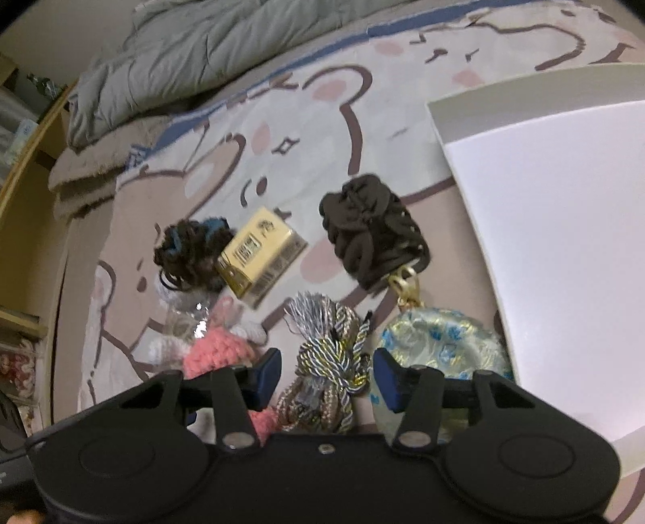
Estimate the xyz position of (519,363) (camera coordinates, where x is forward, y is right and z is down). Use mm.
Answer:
(153, 117, 52)

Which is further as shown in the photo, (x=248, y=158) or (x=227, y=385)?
(x=248, y=158)

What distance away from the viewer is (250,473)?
0.151 feet

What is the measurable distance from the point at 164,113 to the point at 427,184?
63.7cm

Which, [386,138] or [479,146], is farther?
[386,138]

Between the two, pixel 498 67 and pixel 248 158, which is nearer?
pixel 498 67

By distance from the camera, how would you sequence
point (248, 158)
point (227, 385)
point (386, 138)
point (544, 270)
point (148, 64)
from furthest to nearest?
point (148, 64)
point (248, 158)
point (386, 138)
point (544, 270)
point (227, 385)

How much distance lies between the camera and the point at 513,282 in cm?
17.0

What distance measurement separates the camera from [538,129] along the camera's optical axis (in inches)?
7.27

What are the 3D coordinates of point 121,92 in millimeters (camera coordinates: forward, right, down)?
(432, -448, -405)

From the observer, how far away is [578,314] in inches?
5.57

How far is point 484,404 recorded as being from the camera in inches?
2.62

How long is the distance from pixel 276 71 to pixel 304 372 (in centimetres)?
46.9

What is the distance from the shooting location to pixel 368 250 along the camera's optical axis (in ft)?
0.629

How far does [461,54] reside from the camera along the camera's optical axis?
24.9 cm

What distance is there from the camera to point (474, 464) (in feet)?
0.146

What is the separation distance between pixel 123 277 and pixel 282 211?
1.075 feet

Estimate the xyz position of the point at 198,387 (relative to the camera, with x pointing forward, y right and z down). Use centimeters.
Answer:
(8.1, -4.0, 3.3)

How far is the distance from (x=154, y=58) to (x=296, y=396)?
0.698 m

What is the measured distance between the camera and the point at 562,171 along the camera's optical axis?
16.7 cm

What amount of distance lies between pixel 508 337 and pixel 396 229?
9.9 centimetres

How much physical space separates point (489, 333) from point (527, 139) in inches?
6.70

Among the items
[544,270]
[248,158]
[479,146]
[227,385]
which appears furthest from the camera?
[248,158]
